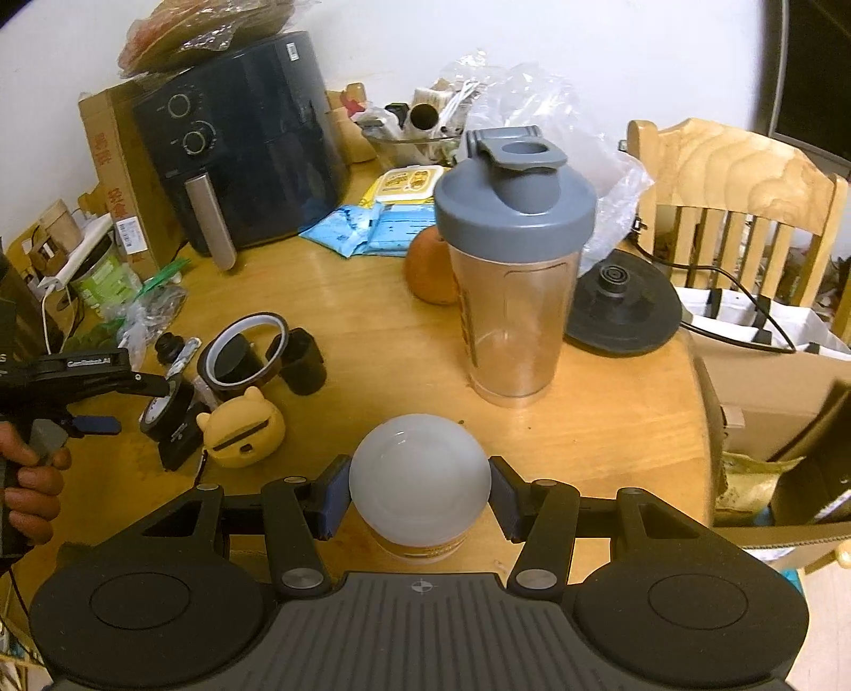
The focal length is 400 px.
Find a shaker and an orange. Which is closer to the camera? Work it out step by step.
Shaker: pixel (514, 255), depth ≈ 18.6 cm
Orange: pixel (428, 266), depth ≈ 35.8 cm
Depths: 18.6 < 35.8
Closer: shaker
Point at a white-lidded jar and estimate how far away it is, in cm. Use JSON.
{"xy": [420, 479], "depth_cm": 12.3}
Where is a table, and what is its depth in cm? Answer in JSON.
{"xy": [373, 340], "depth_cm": 38.0}
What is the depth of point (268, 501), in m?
0.086
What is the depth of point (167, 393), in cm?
29.0
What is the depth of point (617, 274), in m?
0.336
